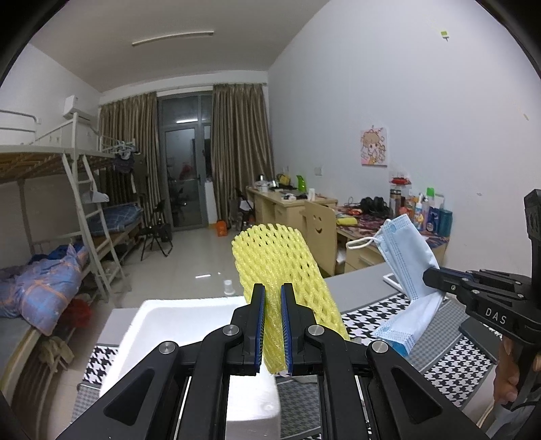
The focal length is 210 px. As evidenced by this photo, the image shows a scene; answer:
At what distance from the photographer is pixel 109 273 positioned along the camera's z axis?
1.441 m

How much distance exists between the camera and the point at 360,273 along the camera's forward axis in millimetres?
601

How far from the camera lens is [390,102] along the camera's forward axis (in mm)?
1057

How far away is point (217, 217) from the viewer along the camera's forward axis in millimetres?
3640

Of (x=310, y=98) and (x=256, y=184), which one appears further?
(x=256, y=184)

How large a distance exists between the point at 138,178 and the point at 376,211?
3.240 m

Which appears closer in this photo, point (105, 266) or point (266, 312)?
point (266, 312)

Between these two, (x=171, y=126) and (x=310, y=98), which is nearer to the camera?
(x=310, y=98)

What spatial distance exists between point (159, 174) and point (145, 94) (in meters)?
1.567

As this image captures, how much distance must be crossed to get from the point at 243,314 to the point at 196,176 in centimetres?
378.7

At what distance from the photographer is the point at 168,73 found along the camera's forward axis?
249.5 cm

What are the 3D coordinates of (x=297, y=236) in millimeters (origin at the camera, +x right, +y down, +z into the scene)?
(20, 1, 170)

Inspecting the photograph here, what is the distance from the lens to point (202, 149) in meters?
3.352

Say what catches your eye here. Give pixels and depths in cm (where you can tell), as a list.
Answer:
- foam box [189, 313]: 24.6 cm
- yellow net [281, 271]

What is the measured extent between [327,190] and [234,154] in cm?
204.1

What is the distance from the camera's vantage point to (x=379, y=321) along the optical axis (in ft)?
1.290

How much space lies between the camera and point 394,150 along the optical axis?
116.7 cm

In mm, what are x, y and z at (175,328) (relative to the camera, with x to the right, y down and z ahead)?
(-132, 127, 244)
